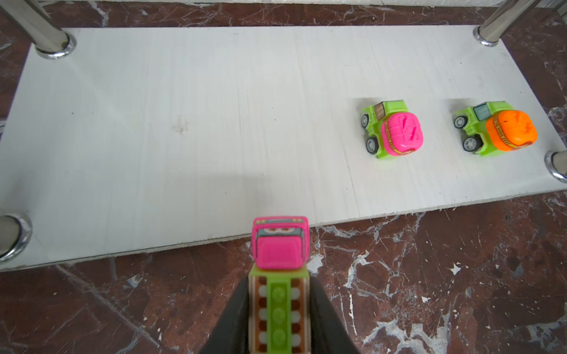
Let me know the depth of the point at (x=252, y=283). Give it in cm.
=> 8.0cm from the camera.
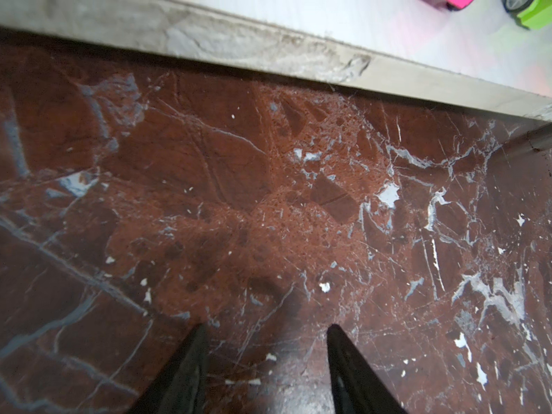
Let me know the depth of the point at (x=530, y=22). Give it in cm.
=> 13.8cm from the camera.
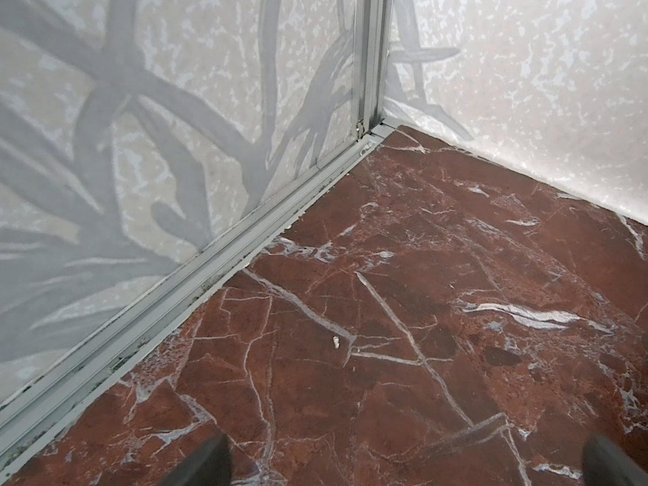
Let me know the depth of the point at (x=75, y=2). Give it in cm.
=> 25.6cm from the camera.
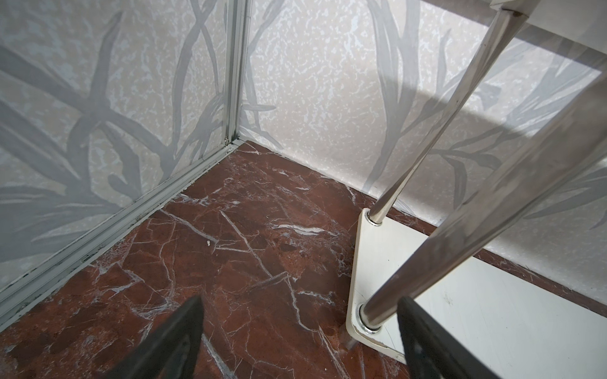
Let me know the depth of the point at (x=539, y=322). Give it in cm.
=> 30.3cm from the camera.
